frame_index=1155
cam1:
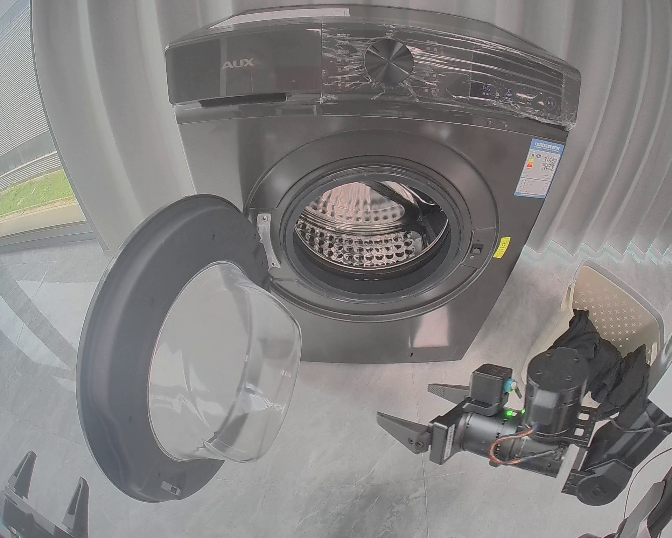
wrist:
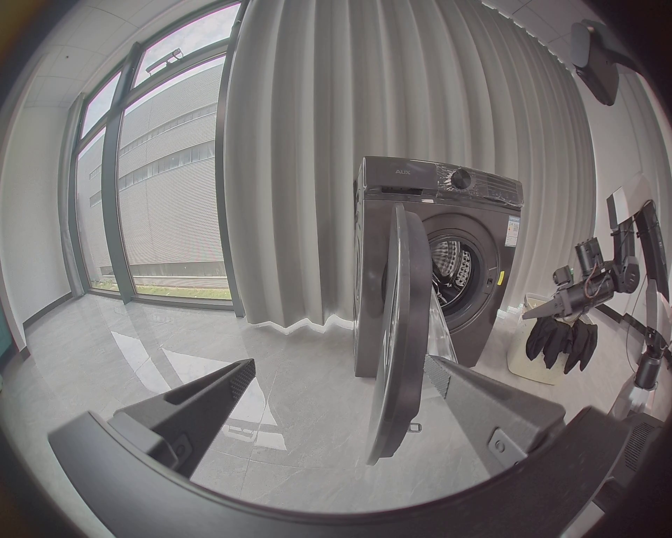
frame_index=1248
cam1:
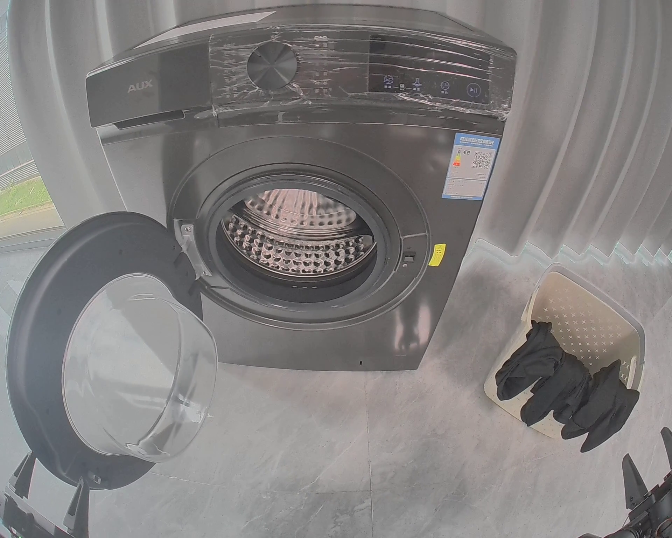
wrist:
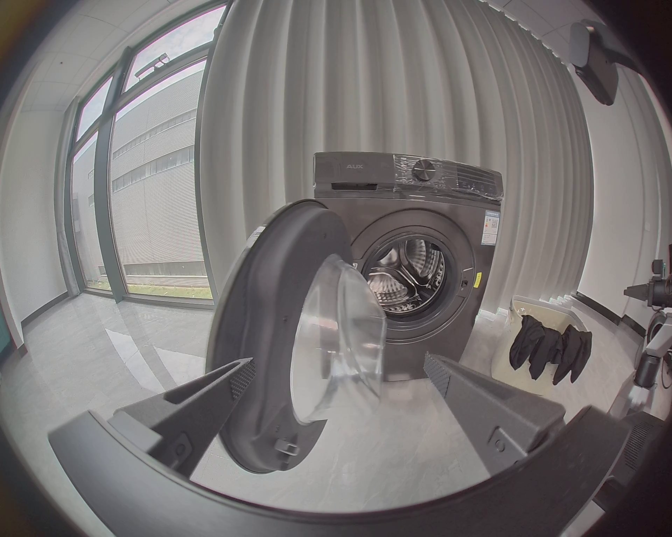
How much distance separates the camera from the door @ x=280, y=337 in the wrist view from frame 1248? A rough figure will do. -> 150 mm
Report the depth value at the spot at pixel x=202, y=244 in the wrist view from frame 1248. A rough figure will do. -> 978 mm
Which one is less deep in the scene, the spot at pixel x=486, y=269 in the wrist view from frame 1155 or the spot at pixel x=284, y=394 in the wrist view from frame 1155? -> The spot at pixel x=486, y=269 in the wrist view from frame 1155
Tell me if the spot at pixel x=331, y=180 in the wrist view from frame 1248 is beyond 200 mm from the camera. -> Yes
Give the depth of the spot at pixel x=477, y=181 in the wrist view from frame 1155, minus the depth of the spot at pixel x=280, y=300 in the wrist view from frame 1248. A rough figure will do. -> 293 mm
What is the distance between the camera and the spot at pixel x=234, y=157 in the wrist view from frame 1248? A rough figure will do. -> 755 mm
